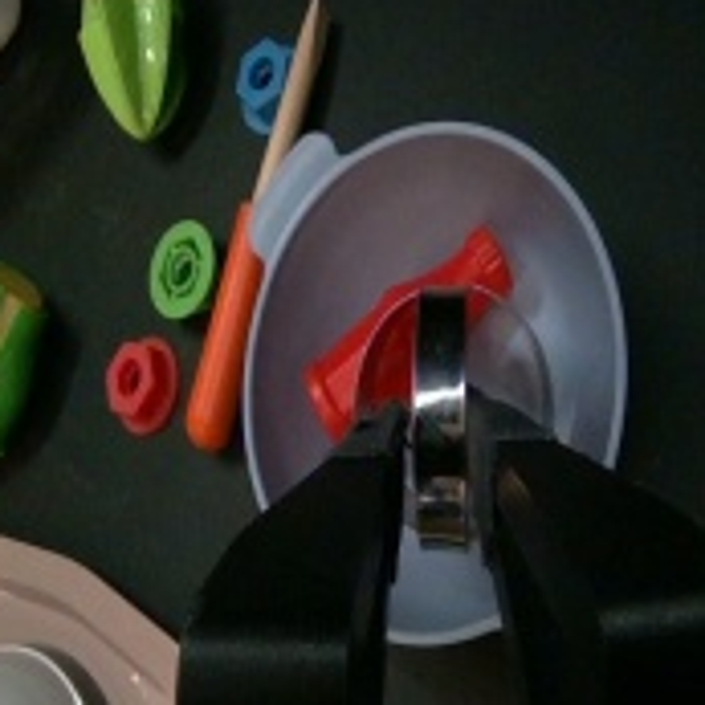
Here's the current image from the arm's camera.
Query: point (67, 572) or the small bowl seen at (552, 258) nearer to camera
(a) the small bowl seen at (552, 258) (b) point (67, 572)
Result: a
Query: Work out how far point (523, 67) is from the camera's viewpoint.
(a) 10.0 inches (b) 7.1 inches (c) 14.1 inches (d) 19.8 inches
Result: a
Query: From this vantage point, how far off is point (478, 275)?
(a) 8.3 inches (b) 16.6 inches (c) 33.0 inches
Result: a
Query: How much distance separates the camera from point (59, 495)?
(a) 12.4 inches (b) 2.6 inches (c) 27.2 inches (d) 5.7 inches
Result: a
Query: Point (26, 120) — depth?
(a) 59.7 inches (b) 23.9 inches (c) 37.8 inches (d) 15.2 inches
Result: d
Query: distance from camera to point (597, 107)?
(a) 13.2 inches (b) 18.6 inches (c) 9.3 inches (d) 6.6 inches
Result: c
